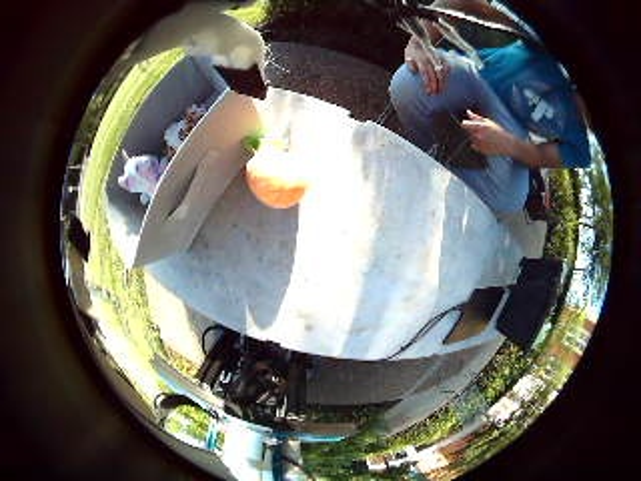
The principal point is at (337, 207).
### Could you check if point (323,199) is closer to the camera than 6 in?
no

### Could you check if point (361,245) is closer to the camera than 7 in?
no

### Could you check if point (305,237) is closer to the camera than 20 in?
yes

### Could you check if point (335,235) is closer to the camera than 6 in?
no

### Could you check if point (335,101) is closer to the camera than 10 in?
no

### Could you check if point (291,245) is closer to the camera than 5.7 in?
no

